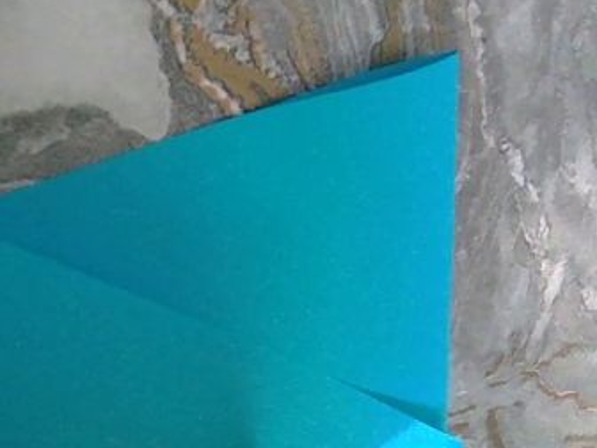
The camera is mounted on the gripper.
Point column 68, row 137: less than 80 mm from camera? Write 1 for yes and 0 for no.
1

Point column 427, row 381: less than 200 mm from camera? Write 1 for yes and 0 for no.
1

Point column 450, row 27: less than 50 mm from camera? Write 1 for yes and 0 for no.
0

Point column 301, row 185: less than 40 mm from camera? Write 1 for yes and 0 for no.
0

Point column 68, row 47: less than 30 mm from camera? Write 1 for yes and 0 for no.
0

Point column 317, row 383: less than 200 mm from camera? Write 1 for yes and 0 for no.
1

